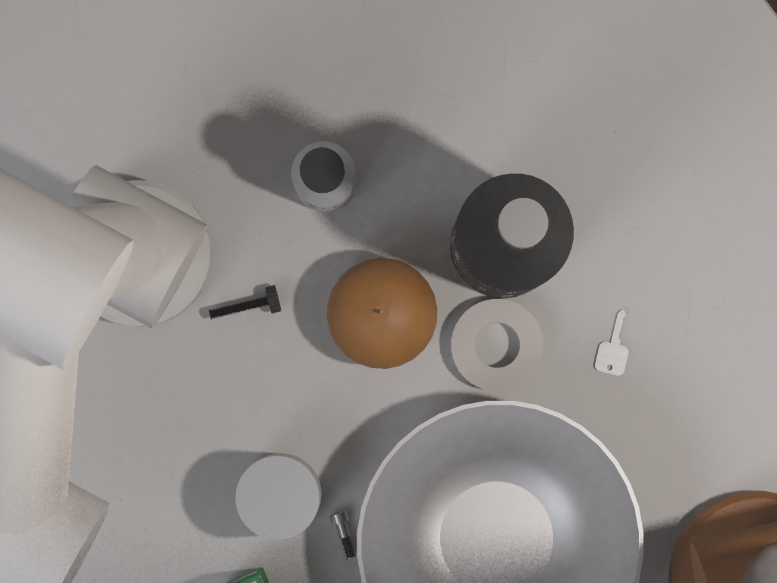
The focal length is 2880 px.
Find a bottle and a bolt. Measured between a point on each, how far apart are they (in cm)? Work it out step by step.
Bottle: pixel (324, 176), depth ≈ 192.8 cm
Bolt: pixel (248, 305), depth ≈ 203.4 cm
Difference across the image ≈ 10.3 cm
Depth difference = 203.4 - 192.8 = 10.6 cm
Straight-line distance = √(difference across the image² + depth difference²) = √(10.3² + 10.6²) = 14.8 cm
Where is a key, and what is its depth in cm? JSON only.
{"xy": [612, 351], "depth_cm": 204.2}
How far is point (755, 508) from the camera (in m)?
2.007
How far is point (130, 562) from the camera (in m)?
2.041
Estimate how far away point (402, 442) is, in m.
1.971
